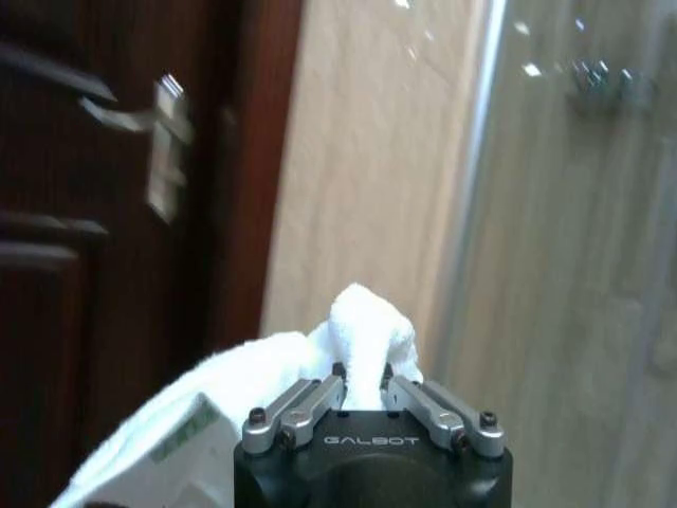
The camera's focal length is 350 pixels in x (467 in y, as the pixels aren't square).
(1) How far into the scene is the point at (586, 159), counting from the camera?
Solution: 69.7 cm
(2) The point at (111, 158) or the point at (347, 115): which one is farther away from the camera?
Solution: the point at (347, 115)
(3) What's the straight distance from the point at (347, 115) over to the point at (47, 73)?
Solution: 39.2 cm
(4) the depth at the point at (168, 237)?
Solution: 51.8 cm
